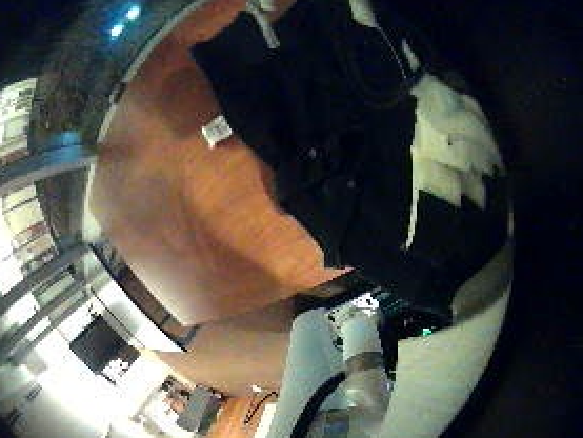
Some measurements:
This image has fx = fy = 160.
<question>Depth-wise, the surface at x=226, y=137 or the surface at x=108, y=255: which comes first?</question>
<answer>The closer one is the surface at x=226, y=137.</answer>
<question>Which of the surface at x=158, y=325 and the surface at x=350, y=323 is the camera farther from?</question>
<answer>The surface at x=158, y=325, it's more distant.</answer>
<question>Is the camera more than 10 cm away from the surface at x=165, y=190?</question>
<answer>Yes.</answer>
